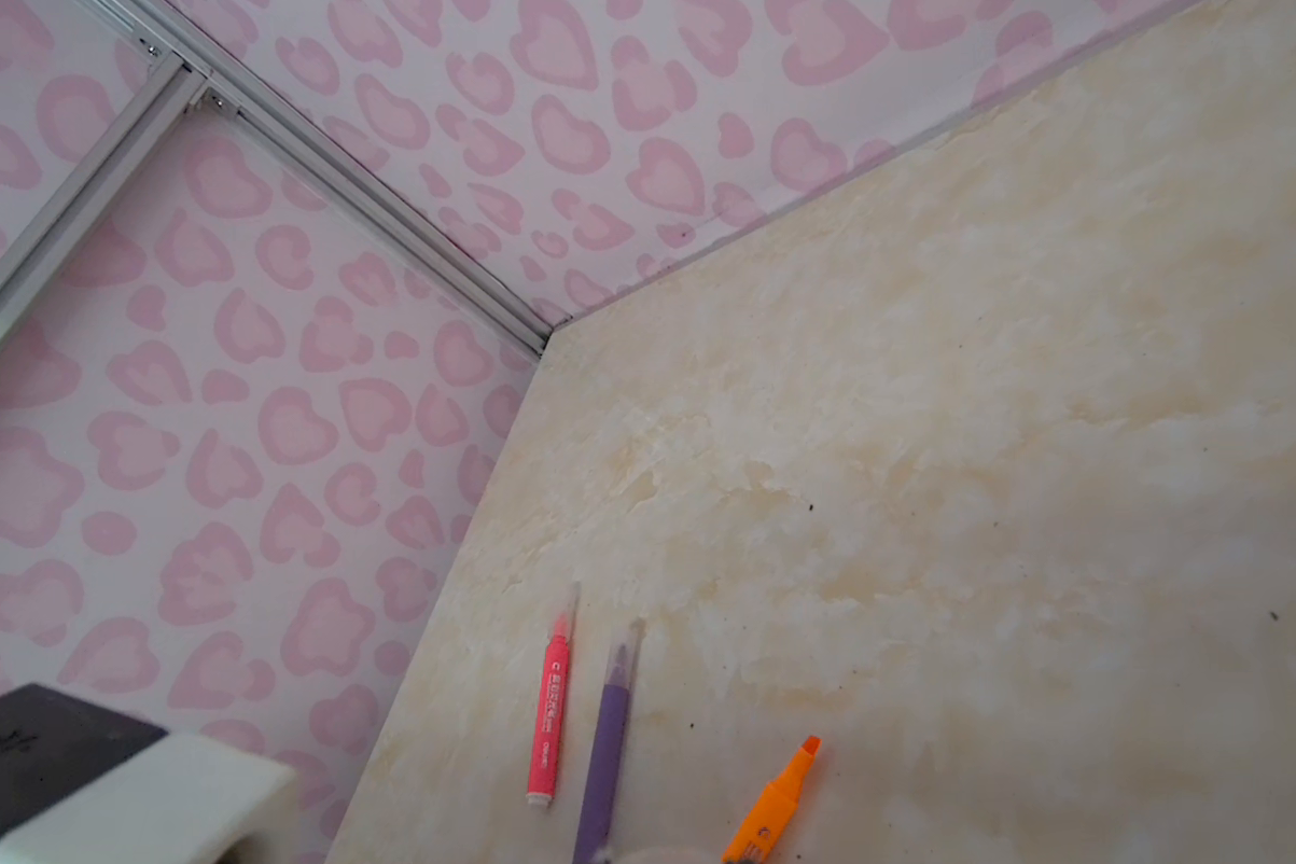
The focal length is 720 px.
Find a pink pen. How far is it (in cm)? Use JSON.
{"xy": [562, 623], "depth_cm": 49.9}
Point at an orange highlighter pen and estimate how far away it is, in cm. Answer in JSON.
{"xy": [770, 817], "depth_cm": 30.5}
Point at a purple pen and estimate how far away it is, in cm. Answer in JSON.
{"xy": [605, 763], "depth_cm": 39.6}
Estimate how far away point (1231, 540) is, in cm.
24.2
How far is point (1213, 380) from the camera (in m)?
0.270
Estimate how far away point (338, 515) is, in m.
0.724
